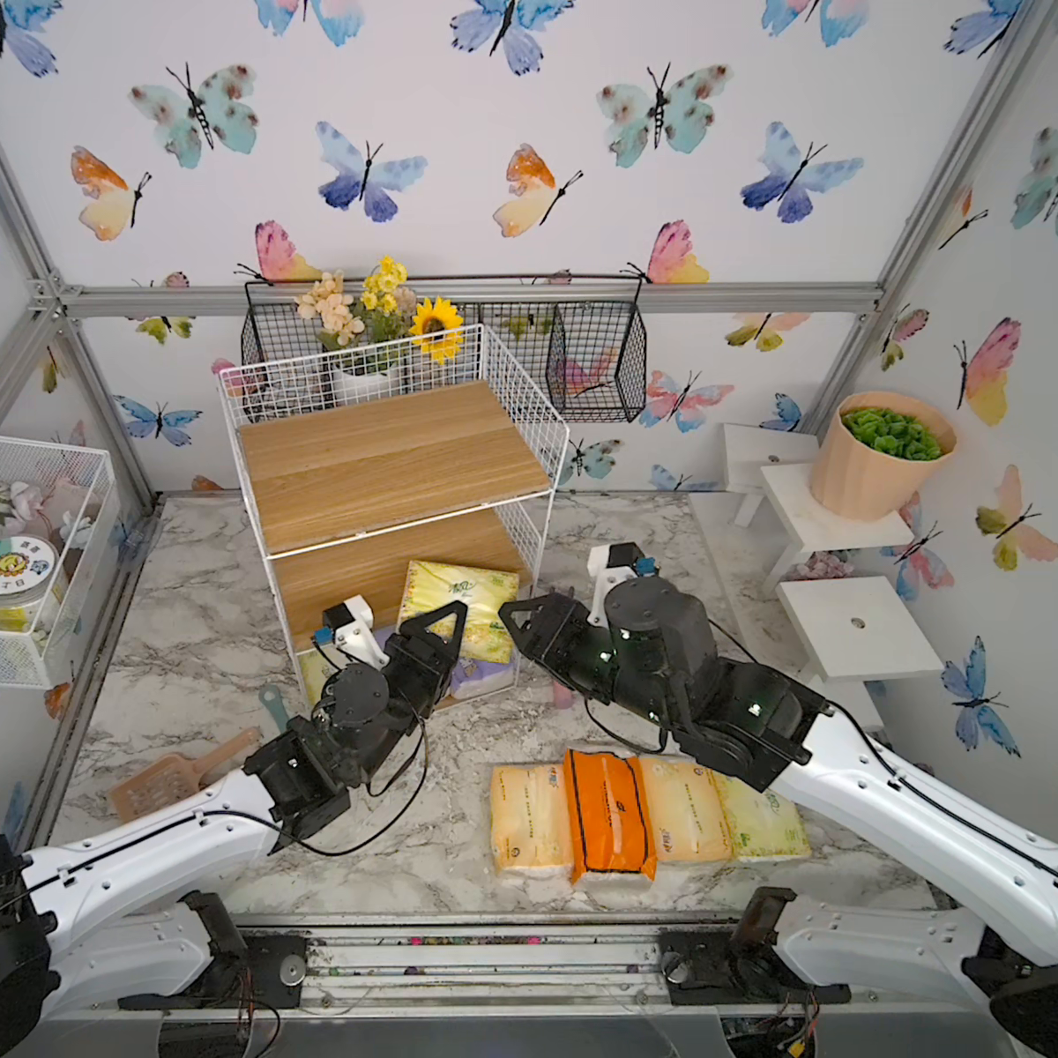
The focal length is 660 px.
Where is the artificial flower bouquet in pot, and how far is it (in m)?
(368, 325), 0.867 m
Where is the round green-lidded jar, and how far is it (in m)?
(11, 574), 0.659 m
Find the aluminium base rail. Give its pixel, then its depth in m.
(614, 974), 0.759 m
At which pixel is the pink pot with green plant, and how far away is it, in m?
(876, 454), 0.790 m
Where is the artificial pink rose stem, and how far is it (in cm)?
(60, 509), 80.0 cm
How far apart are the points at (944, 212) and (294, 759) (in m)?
1.020
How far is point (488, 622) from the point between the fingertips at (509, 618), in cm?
2.3
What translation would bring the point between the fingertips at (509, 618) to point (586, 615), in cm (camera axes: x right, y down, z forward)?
6.1, -1.0, -8.6
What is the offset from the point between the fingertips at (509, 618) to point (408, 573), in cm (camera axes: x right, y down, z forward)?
-10.7, -4.6, 3.8
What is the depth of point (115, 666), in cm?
101.1
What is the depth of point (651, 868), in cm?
77.6
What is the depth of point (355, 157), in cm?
83.5
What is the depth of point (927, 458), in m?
0.785
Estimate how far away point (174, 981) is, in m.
0.609
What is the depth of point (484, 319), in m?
0.950
